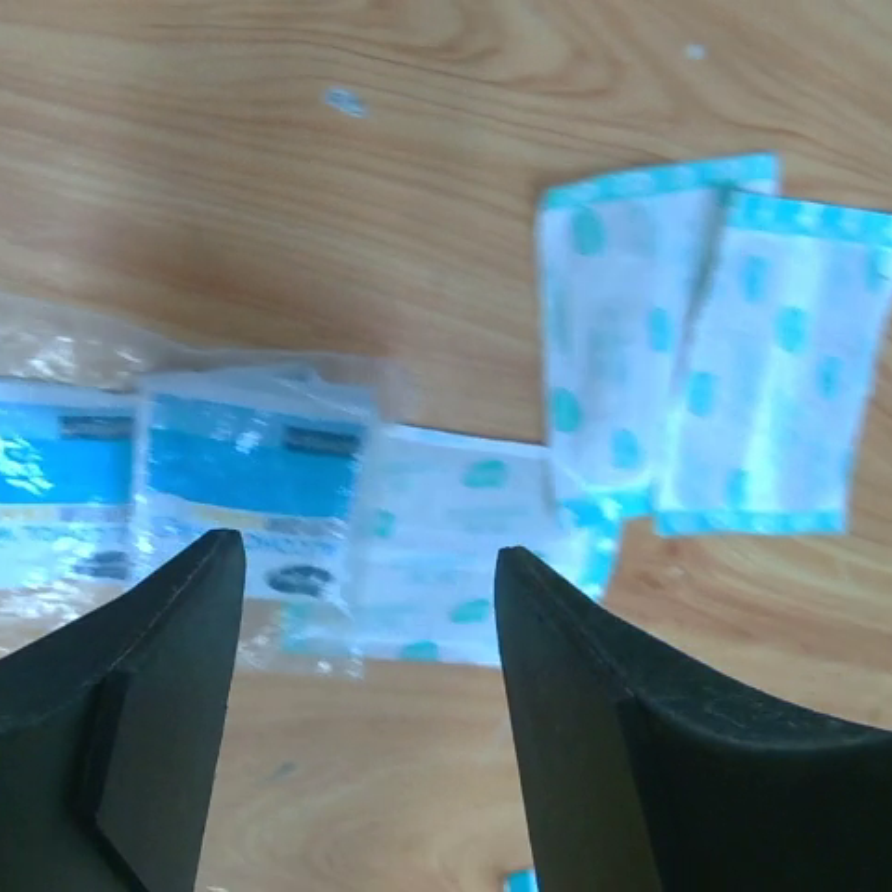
sideways alignment to the gauze pack seen at (x=811, y=270) (centimetres): 11 right
the gauze pack seen at (x=811, y=270) along-axis offset from the jaw tips (centimetres): 9
